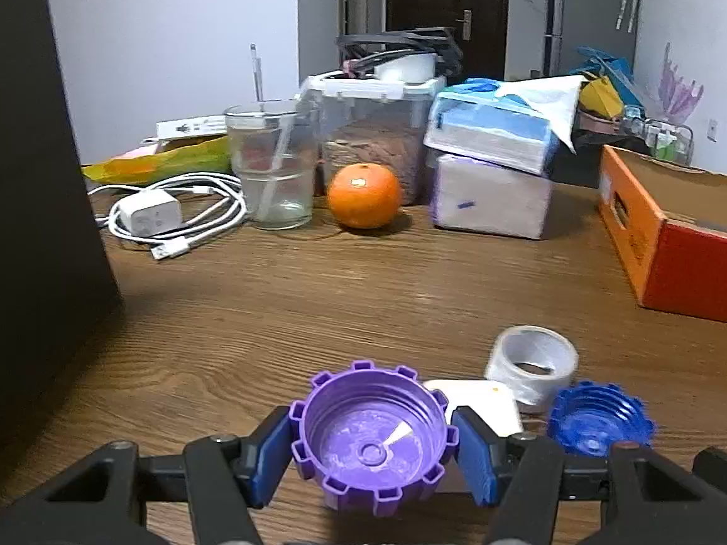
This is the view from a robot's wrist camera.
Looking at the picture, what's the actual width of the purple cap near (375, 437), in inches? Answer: 1.9 in.
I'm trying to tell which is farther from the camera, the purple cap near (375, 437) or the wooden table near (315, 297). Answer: The wooden table.
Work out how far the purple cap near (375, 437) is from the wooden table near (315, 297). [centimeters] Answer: 18.5 cm.
